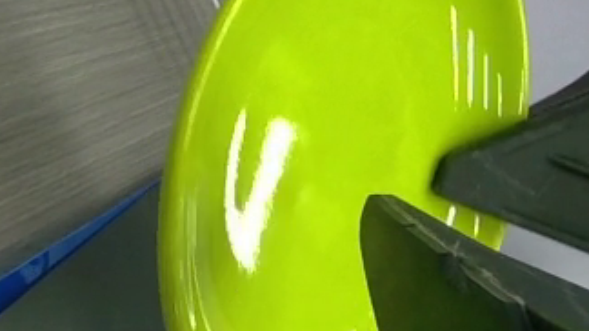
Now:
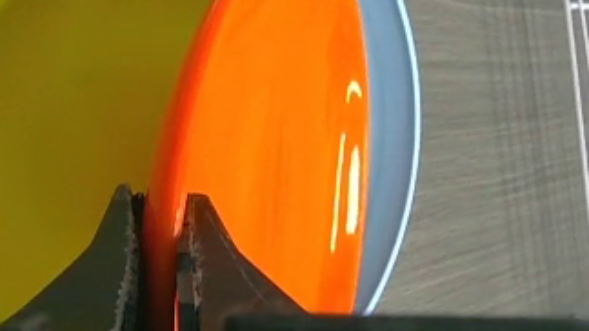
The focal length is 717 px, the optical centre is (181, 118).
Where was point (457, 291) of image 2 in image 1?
[64, 40]
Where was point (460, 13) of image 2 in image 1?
out of view
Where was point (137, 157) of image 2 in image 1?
out of view
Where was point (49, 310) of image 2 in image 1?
on the gripper
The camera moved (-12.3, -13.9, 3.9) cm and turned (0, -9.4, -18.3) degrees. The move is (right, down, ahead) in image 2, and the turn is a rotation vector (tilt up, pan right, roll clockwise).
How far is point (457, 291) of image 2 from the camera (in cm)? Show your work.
In image 1: (64, 40)
Lens distortion: small
With the camera's turn undone = (64, 40) rotated by (0, 9.4, 18.3) degrees = (211, 27)
Shift in y = 27 − 291 = -264 px
Pixels from centre = 27 − 118 = -91 px
Depth = (focal length × move down − pixels from centre × move ahead) / shift = (717 × (-13.9) − (-91) × 3.9) / (-264) = (-9966.3 − (-354.9)) / (-264) = -9611.4 / (-264) = 36.4 cm
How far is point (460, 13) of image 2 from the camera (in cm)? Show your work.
In image 1: out of view, so can't triangulate
Estimated depth ≈ 38.3 cm
